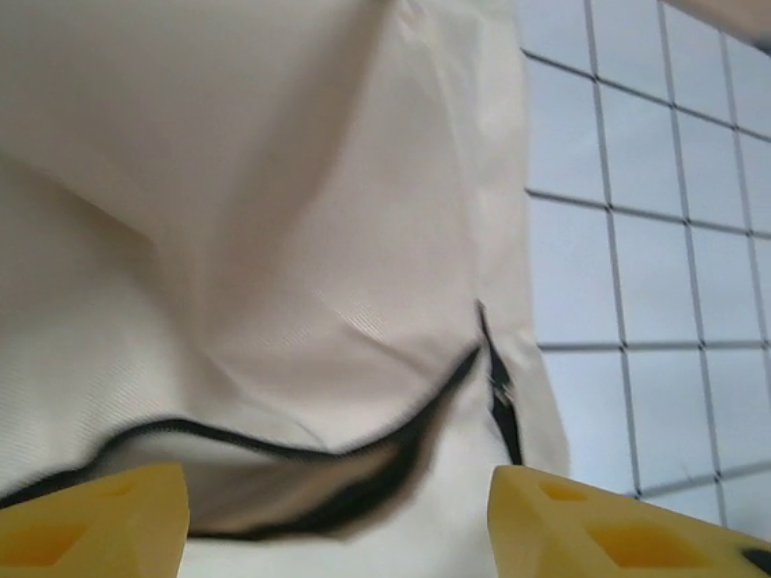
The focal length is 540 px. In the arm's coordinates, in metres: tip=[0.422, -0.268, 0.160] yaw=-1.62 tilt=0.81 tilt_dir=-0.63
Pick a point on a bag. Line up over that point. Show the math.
Bag: pixel (212, 202)
Where the gripper would land: (193, 447)
Offset right in the image ≈ 0.000 m
Offset up in the image ≈ 0.079 m
Image right, in the arm's axes = (cos(yaw), sin(yaw)) = (cos(-1.62), sin(-1.62)) = (-0.049, -0.999)
Image up, in the arm's axes = (-sin(yaw), cos(yaw)) = (0.999, -0.049)
Move = offset right × image right + offset up × image up = 0.000 × (-0.049, -0.999) + 0.079 × (0.999, -0.049) = (0.079, -0.004) m
Target = tip + move = (0.422, -0.268) + (0.079, -0.004) = (0.501, -0.272) m
Distance to move = √(0.079² + (-0.004)²) = 0.079 m
Lined up before the move (within 0.02 m)? 0.079 ≥ 0.02, so no
